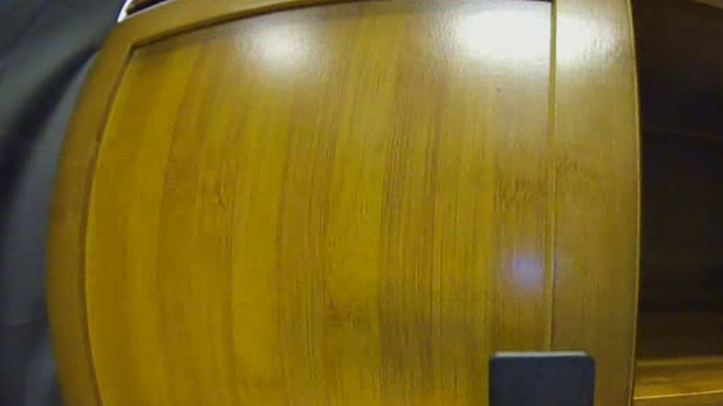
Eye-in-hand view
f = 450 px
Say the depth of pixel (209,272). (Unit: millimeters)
165 mm
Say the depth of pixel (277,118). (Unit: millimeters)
166 mm
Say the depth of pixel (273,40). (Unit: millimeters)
173 mm
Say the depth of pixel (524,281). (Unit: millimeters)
136 mm
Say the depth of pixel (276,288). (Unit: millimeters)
157 mm
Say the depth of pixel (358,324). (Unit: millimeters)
148 mm
